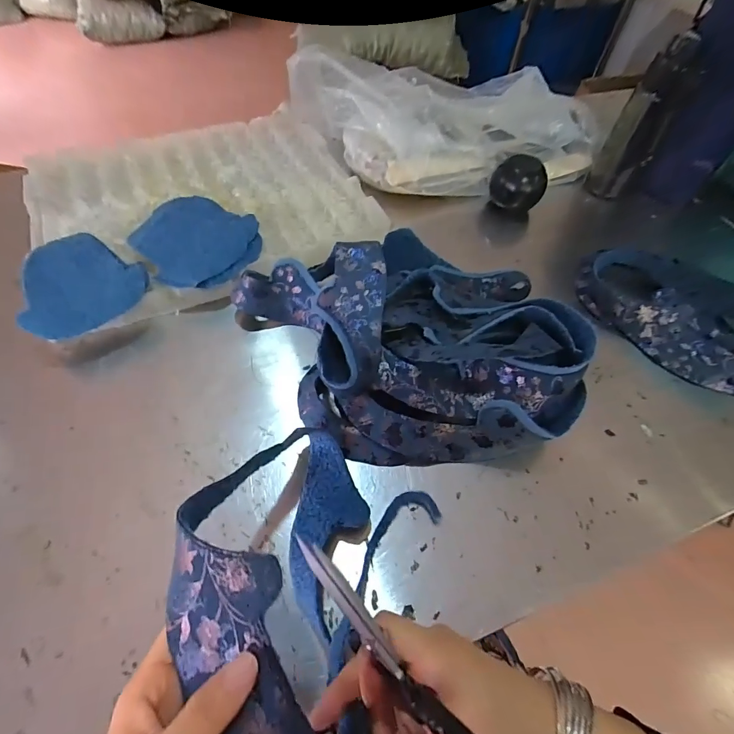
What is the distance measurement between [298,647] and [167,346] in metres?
0.339

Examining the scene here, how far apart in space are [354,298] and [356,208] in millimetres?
231

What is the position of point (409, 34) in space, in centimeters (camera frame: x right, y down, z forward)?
(23.0, -178.2, 212.2)

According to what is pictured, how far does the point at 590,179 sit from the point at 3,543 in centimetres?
92.8

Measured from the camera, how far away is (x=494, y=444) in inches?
14.78

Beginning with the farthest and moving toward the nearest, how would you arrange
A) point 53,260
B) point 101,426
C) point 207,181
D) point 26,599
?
point 207,181
point 53,260
point 101,426
point 26,599

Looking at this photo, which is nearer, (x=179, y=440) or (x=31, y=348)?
(x=179, y=440)

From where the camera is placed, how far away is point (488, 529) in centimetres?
62.3

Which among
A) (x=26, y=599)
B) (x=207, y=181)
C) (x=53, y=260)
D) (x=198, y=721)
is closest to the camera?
(x=198, y=721)

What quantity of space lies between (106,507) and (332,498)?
0.203 metres

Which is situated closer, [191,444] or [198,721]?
[198,721]

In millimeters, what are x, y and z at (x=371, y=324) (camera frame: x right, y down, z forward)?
(4, -44, 404)

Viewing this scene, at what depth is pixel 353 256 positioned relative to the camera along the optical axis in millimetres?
425

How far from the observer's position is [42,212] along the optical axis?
55.3 centimetres

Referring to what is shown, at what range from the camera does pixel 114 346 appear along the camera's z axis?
0.463 m

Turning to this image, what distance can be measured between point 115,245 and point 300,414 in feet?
1.133

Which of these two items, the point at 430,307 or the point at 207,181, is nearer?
the point at 430,307

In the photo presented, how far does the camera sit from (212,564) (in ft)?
0.695

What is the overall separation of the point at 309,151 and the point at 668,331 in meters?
0.599

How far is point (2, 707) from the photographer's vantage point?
27.7 cm

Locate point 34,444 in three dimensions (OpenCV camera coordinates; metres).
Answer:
(-0.329, 0.077, 0.392)

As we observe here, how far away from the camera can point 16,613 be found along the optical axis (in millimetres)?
309

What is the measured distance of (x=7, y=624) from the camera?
306 millimetres
